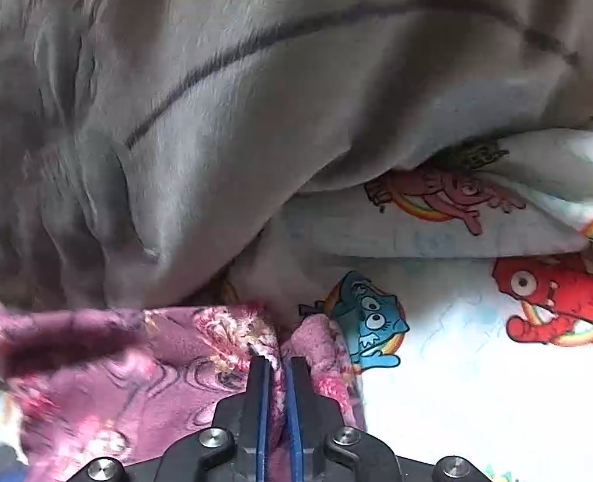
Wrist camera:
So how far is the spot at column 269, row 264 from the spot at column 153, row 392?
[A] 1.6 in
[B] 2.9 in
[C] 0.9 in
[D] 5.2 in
[B]

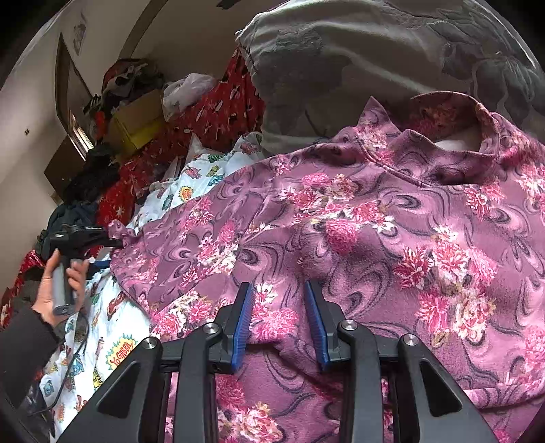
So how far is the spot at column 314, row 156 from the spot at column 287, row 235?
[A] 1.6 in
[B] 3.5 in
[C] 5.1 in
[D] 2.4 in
[B]

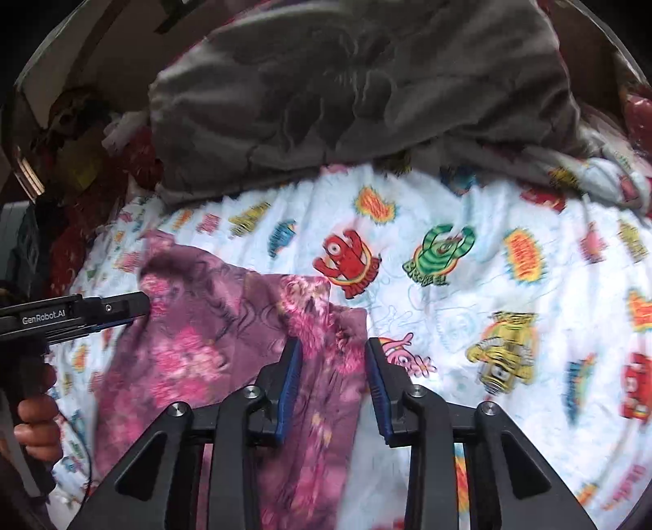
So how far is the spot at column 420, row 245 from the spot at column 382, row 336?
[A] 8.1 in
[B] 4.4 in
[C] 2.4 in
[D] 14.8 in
[C]

